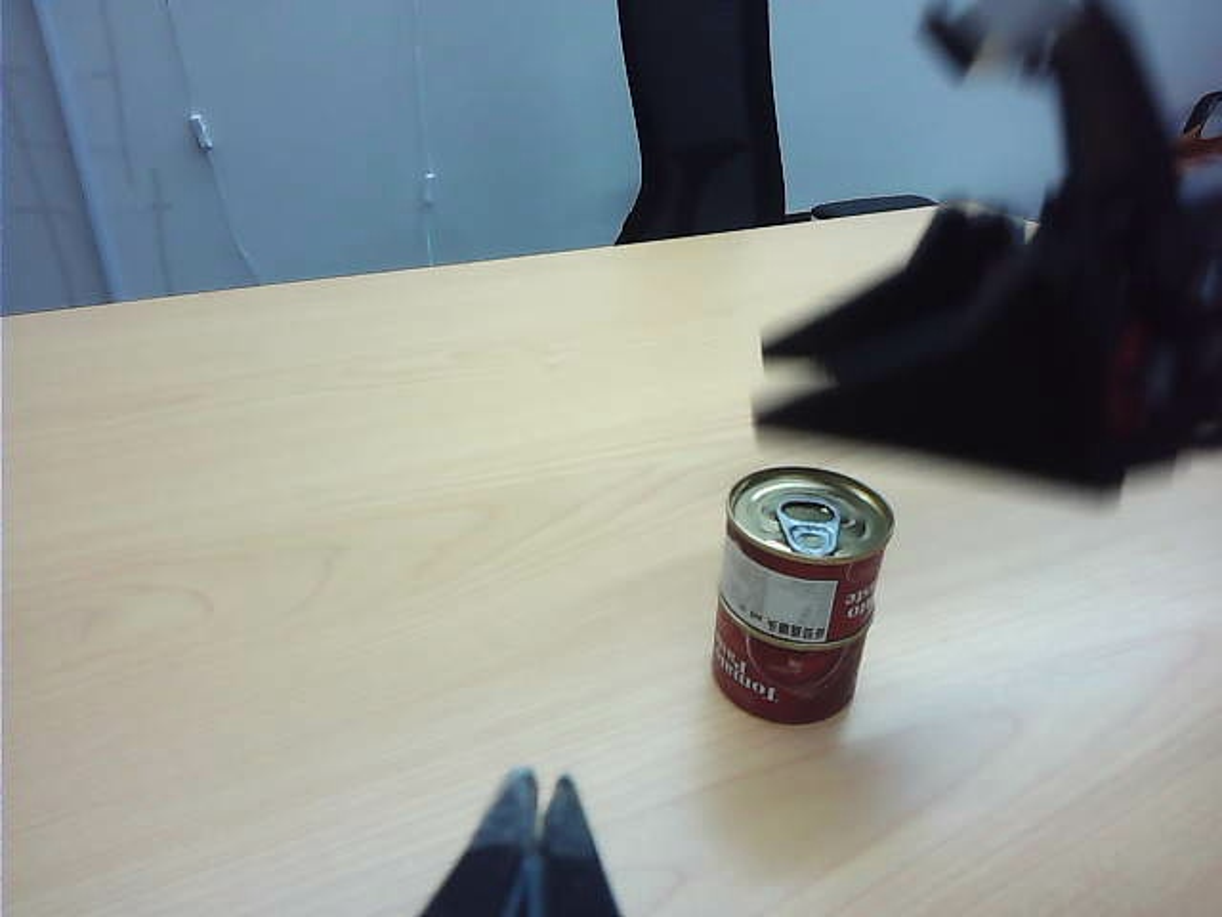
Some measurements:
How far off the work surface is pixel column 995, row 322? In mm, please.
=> about 158 millimeters
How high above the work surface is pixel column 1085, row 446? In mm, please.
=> about 135 millimeters
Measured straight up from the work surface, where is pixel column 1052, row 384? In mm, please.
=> about 147 millimeters
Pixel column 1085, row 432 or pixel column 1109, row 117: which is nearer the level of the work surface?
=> pixel column 1085, row 432
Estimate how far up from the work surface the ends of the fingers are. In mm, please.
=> about 153 millimeters
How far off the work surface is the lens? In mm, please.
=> about 234 millimeters
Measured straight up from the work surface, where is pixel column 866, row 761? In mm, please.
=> about 0 millimeters
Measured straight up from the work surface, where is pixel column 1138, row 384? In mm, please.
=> about 152 millimeters
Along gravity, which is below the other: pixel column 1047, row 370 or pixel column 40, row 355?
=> pixel column 40, row 355
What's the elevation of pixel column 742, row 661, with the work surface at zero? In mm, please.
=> about 24 millimeters
